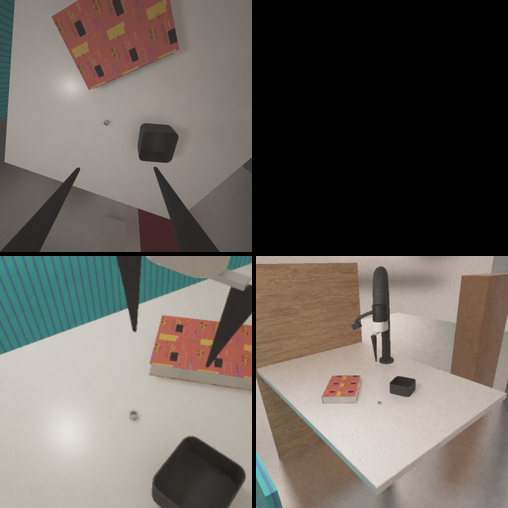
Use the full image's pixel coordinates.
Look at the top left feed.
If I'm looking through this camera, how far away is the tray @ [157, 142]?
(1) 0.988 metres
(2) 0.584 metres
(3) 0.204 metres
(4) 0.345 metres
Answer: (4) 0.345 metres
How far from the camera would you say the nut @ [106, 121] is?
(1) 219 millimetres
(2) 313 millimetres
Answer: (2) 313 millimetres
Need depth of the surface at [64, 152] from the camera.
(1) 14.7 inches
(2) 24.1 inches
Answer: (1) 14.7 inches
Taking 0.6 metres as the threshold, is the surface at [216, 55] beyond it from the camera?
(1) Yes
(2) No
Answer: (2) No
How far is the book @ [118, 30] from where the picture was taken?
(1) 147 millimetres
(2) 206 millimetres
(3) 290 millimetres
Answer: (2) 206 millimetres
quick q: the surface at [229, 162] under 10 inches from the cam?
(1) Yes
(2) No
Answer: (2) No
